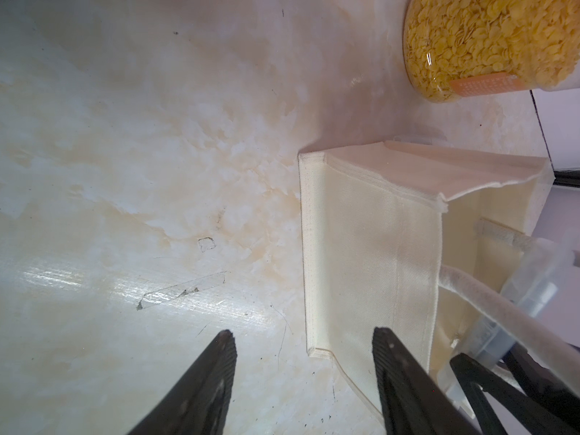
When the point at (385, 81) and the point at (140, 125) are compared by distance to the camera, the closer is the point at (140, 125).
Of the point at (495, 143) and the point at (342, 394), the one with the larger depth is the point at (495, 143).
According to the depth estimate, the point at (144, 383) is 21.8cm from the camera.
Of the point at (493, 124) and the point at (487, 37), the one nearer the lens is the point at (487, 37).
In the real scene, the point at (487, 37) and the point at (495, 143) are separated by 30.4cm, point to point.
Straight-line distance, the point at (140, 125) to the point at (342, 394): 40.4cm.
